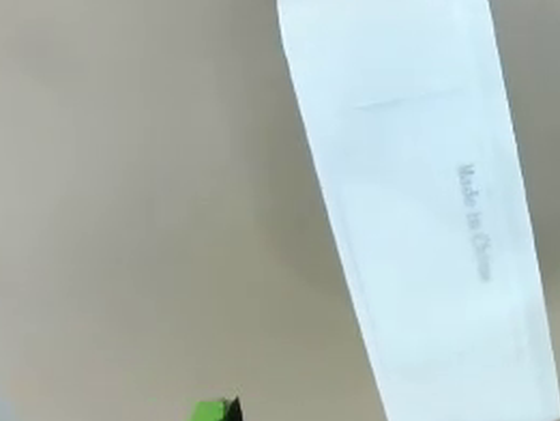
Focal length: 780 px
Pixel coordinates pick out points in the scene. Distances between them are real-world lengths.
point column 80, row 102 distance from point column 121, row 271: 2.5 inches
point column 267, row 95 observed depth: 9.9 inches
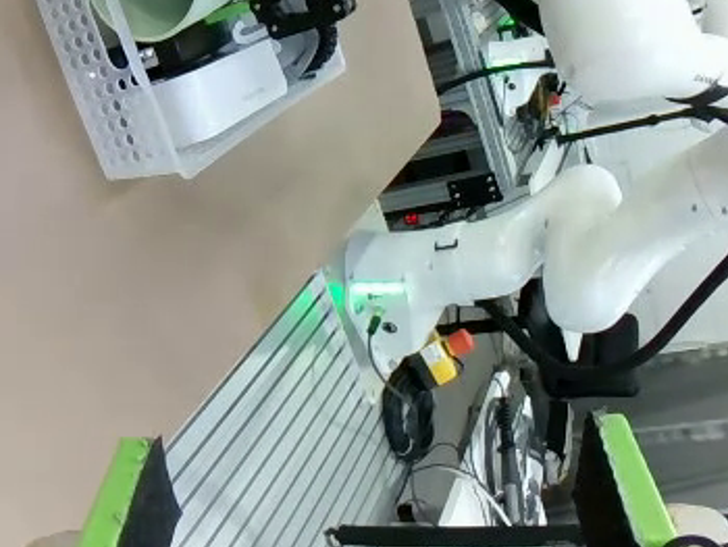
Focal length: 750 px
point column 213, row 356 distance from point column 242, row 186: 6.1 inches
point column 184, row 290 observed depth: 22.4 inches
